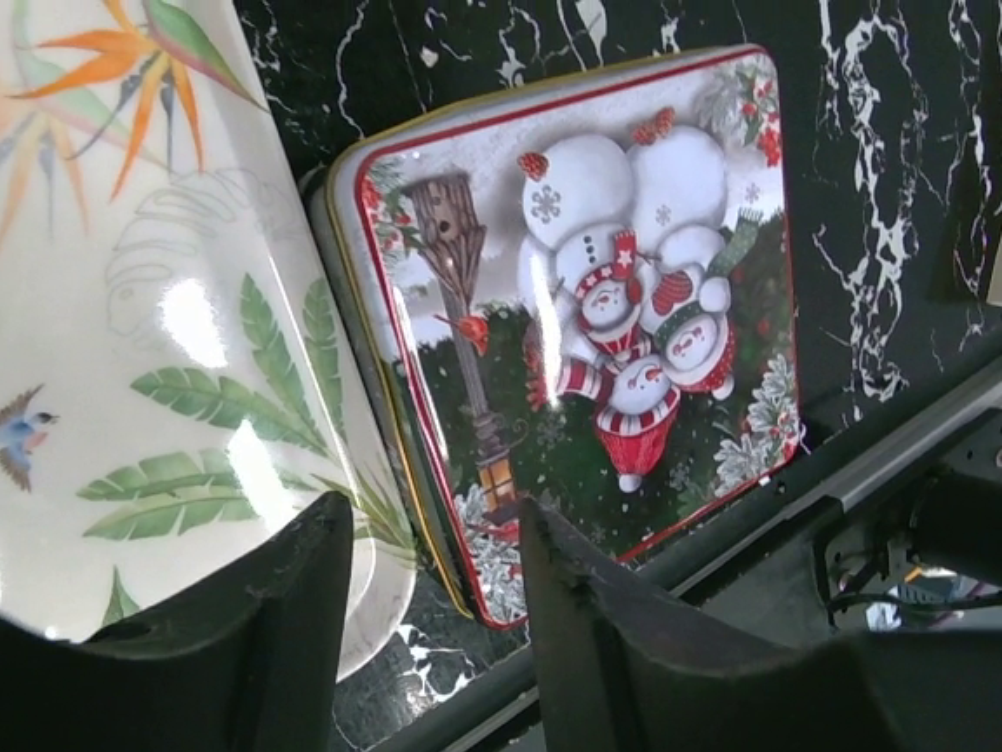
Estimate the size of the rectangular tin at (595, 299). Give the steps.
Actual span ≈ 16.8 cm
Edges: (524, 90), (673, 530)
Span in pixels = √((673 - 524)² + (530 - 90)²) = 465 px
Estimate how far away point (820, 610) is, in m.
0.423
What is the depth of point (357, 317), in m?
0.217
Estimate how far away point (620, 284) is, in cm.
23.3
